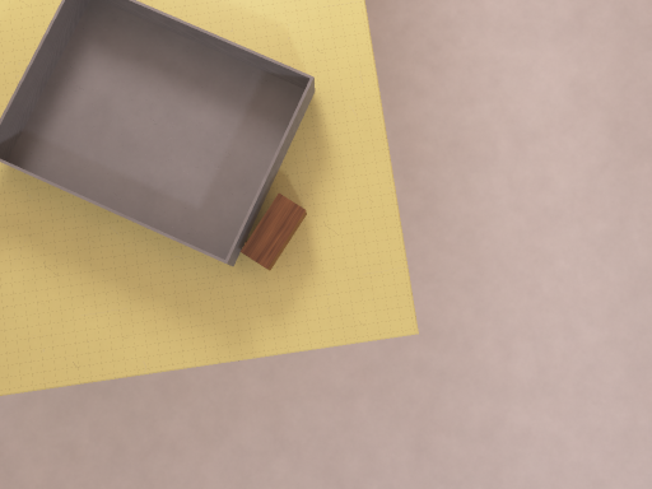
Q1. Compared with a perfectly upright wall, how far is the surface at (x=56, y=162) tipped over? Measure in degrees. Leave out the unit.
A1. 90

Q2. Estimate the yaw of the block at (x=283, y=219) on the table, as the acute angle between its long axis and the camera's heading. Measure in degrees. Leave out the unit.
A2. 34

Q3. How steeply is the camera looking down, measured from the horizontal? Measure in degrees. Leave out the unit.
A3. 84

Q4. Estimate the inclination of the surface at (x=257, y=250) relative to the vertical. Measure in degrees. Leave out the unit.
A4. 90

